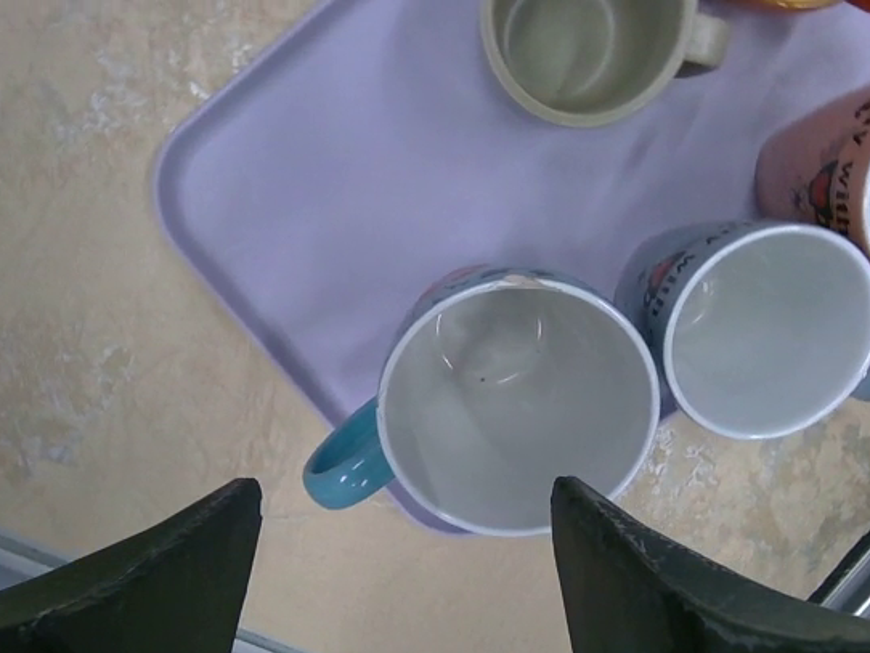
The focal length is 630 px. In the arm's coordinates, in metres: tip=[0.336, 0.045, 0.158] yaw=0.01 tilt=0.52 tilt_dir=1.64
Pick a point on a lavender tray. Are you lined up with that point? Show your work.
Lavender tray: pixel (365, 164)
Where the gripper would land: (419, 406)
Error right in the image ~ -0.025 m
Error up in the image ~ 0.078 m
Image right, in the arm's axes = (cos(yaw), sin(yaw)) = (cos(0.01), sin(0.01)) = (1.000, 0.010)
Image up, in the arm's axes = (-sin(yaw), cos(yaw)) = (-0.010, 1.000)
Move = error right * image right + error up * image up = -0.025 * (1.000, 0.010) + 0.078 * (-0.010, 1.000) = (-0.026, 0.078) m
Goal = tip + move = (0.336, 0.045) + (-0.026, 0.078) = (0.310, 0.123) m
Length of the move = sqrt((-0.026)**2 + 0.078**2) = 0.082 m
Lined up (within 0.02 m)? 0.082 >= 0.02, so no
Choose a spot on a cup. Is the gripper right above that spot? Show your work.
Cup: pixel (519, 384)
Where the gripper would land: (419, 406)
Error right in the image ~ 0.041 m
Error up in the image ~ -0.015 m (measured parallel to the ground, though from here the point appears above the landing spot)
Image right, in the arm's axes = (cos(yaw), sin(yaw)) = (cos(0.01), sin(0.01)) = (1.000, 0.010)
Image up, in the arm's axes = (-sin(yaw), cos(yaw)) = (-0.010, 1.000)
Move = error right * image right + error up * image up = 0.041 * (1.000, 0.010) + (-0.015) * (-0.010, 1.000) = (0.041, -0.015) m
Goal = tip + move = (0.336, 0.045) + (0.041, -0.015) = (0.377, 0.030) m
Length of the move = sqrt(0.041**2 + (-0.015)**2) = 0.044 m
Lined up (within 0.02 m)? 0.044 >= 0.02, so no
